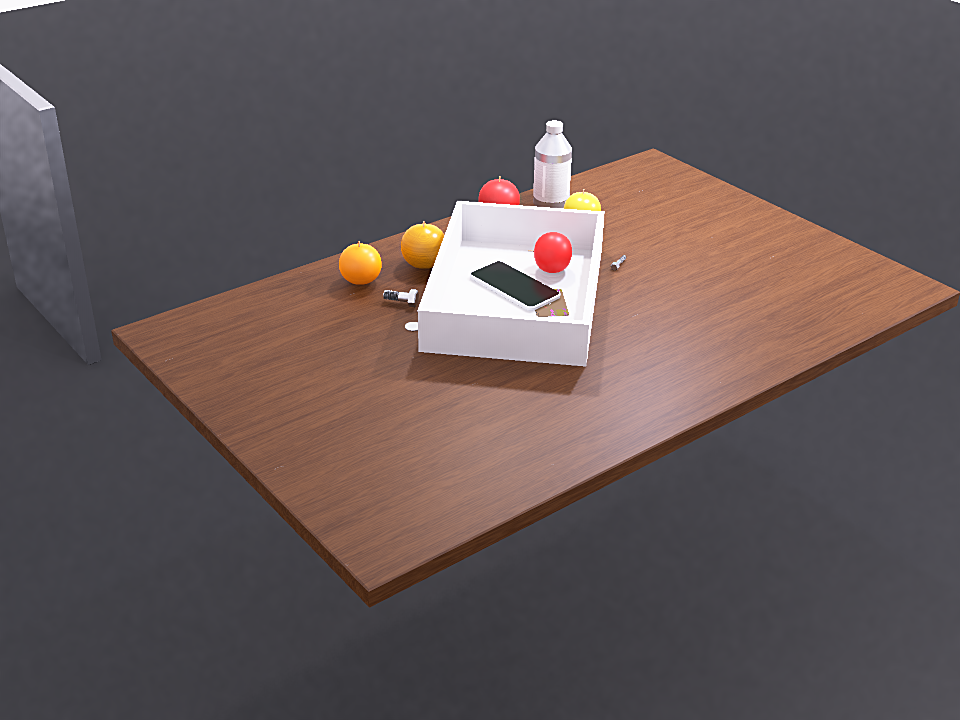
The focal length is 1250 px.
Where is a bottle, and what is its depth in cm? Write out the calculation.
Position in the image: (552, 168)
Endpoints: (534, 163), (570, 165)
Size in the image = √((570 - 534)² + (165 - 163)²) = 36 px
Real size ≈ 6.6 cm
Distance = focal length × real size / size in the image = 1250 × 6.6 / 36 = 229.2 cm
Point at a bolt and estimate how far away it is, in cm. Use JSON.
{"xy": [403, 296], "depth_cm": 204.7}
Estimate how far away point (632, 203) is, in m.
2.38
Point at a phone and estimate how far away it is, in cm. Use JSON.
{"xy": [515, 285], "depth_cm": 209.2}
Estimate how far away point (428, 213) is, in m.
4.22
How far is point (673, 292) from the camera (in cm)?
210.2
